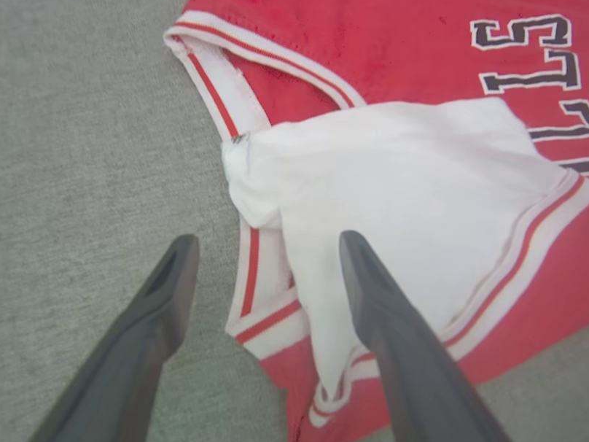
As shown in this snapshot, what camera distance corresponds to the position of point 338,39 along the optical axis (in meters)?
0.19

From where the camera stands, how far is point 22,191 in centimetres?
14.7

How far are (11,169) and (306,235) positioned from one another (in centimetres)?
13.1

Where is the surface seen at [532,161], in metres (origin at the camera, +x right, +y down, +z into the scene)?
(0.102, -0.026, 0.152)

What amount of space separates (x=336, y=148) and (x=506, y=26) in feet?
0.48

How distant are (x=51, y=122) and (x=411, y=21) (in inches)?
7.68

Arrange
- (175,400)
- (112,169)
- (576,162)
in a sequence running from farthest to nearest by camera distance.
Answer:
(576,162)
(112,169)
(175,400)

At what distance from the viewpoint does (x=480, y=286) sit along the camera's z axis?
0.14 metres

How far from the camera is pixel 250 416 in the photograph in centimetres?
13.6

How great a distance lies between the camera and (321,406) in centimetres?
11.7

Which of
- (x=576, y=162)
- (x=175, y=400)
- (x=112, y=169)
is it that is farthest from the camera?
(x=576, y=162)

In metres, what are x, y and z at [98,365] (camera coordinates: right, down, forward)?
(-0.036, 0.027, 0.065)

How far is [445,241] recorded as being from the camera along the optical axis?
145 mm

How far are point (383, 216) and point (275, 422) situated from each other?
9.0cm

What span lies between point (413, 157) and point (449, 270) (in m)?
0.05

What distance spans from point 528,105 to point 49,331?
0.24 meters

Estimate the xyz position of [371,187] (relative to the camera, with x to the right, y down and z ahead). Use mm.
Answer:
(32, -14, 148)

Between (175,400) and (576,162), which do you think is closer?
(175,400)

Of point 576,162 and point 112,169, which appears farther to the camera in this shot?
point 576,162

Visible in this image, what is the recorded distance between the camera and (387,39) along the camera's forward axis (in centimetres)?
19.3

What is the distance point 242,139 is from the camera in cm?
15.2

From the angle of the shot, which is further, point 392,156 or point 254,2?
point 254,2

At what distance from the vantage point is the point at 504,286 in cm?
14.2
